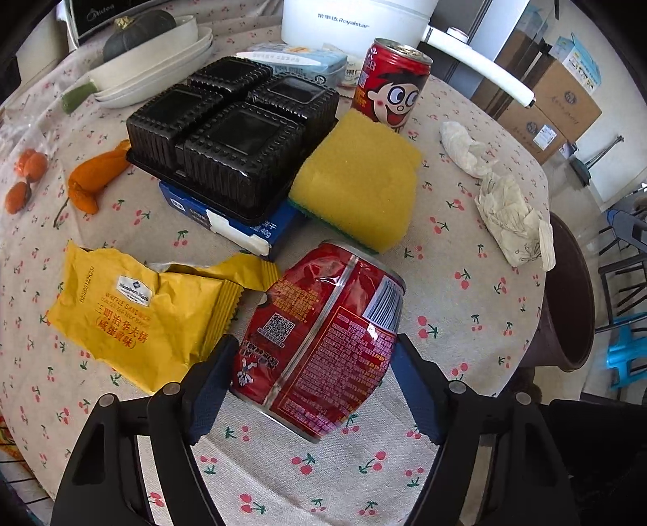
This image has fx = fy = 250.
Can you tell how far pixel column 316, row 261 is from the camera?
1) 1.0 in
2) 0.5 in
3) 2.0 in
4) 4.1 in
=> 4
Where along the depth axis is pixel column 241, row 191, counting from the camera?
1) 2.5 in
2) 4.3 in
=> 2
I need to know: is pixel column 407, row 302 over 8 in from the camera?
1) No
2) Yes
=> 1
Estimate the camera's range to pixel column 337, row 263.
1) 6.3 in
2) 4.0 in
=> 2
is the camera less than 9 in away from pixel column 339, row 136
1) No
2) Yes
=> 2
